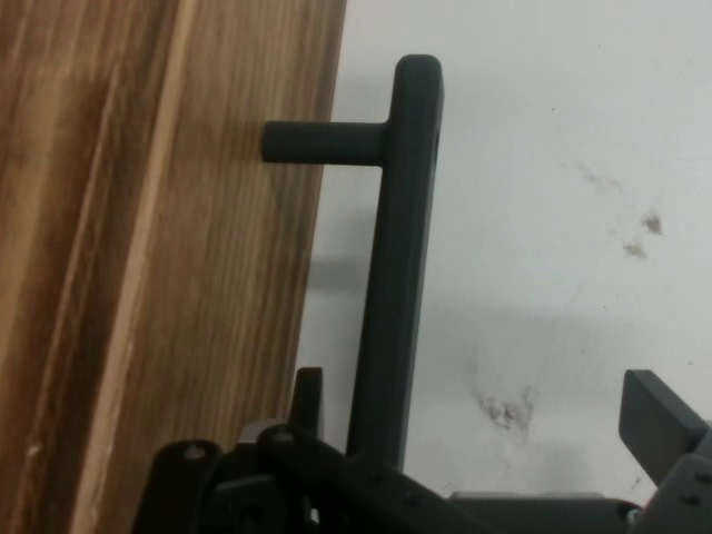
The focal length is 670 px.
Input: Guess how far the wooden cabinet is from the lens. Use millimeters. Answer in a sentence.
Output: It's roughly 159 mm from the lens.
